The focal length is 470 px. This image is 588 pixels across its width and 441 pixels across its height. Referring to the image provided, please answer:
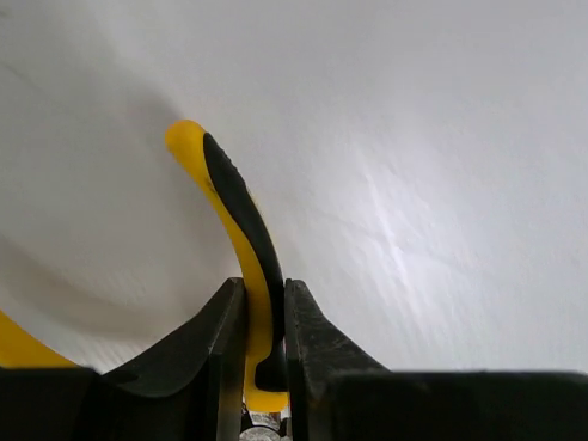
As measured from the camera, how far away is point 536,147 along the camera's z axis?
0.186m

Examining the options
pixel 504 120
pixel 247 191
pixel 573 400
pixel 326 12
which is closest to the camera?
pixel 573 400

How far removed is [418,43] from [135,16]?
9.6 centimetres

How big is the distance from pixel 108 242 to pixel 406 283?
117 millimetres

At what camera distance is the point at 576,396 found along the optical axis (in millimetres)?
32

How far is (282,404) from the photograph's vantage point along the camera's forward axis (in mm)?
138

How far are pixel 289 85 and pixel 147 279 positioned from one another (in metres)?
0.086

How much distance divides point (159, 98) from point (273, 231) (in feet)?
0.200

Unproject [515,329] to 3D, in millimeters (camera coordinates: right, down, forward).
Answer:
(98, 48, 206)

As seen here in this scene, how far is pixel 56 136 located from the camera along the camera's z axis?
15.3 cm

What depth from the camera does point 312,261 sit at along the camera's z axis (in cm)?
18.1

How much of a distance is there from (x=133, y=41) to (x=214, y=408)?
123 millimetres

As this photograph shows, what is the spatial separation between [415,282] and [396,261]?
1.3 cm

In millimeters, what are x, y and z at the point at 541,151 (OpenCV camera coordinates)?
(98, -27, 187)

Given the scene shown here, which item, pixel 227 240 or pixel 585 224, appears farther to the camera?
pixel 585 224

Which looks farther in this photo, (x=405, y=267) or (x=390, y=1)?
(x=405, y=267)

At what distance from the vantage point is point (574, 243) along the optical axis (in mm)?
201

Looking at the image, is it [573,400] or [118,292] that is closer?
[573,400]

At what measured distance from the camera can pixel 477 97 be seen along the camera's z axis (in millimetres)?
177

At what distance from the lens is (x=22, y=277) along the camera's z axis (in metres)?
0.162

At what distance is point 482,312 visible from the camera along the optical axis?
201 millimetres

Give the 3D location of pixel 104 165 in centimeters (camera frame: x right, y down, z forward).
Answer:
(-6.5, -1.9, 15.8)

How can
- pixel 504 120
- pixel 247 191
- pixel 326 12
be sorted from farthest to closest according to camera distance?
pixel 504 120 > pixel 326 12 > pixel 247 191
